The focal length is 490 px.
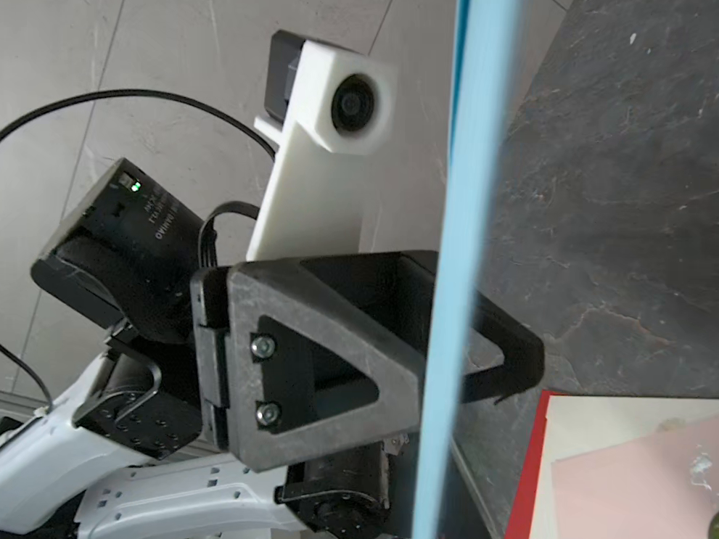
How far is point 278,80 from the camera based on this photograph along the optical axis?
185 mm

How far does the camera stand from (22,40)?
569mm

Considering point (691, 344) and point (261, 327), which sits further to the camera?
point (691, 344)

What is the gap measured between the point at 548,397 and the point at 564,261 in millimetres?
111

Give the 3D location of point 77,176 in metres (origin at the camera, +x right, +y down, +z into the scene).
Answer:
(-0.318, -0.097, 0.616)

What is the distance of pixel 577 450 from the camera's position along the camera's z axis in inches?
12.41

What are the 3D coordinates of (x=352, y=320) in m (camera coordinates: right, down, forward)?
(-0.001, 0.014, 0.138)

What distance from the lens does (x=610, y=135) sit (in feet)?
1.31

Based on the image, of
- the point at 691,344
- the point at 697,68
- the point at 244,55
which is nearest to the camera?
the point at 691,344

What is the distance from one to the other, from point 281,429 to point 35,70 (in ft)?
1.90

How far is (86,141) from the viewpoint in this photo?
0.61 meters

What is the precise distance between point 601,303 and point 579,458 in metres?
0.11

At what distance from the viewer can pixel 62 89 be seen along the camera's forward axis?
587 millimetres

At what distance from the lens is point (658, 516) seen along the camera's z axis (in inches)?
9.65

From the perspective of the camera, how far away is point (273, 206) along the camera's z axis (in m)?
0.18

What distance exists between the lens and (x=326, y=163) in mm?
186

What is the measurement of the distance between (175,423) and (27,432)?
0.417ft

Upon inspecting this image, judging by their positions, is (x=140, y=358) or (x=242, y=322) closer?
(x=242, y=322)

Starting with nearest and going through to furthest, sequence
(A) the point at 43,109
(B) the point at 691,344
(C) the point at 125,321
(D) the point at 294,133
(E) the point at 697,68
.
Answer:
(D) the point at 294,133
(C) the point at 125,321
(B) the point at 691,344
(E) the point at 697,68
(A) the point at 43,109

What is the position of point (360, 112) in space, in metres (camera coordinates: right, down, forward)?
(0.002, -0.053, 0.184)

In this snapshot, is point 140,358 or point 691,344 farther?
point 691,344

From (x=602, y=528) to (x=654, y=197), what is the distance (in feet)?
0.70

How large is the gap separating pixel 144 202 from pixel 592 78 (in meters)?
0.41
